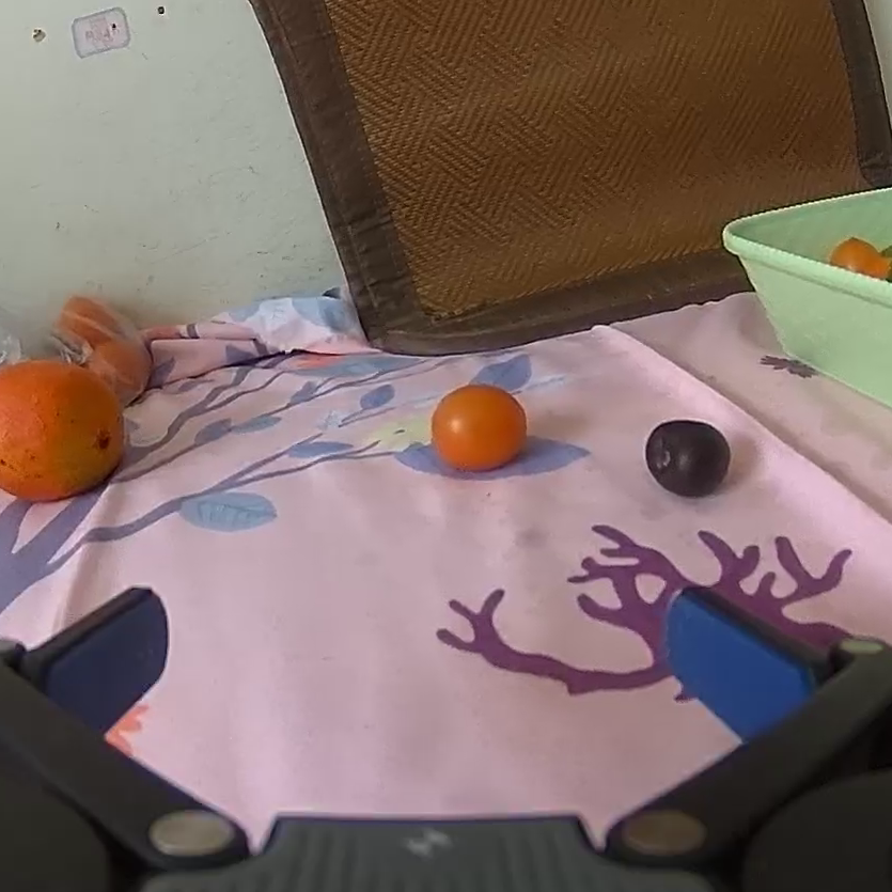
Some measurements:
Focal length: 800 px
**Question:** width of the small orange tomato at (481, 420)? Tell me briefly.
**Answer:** Somewhere near 0.032 m.

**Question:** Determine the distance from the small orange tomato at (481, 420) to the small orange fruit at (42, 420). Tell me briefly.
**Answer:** Straight line: 0.181 m.

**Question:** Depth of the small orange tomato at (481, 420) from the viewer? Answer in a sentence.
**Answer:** The small orange tomato at (481, 420) sits about 0.270 m away.

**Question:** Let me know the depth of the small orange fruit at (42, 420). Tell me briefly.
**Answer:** 0.303 m, roughly.

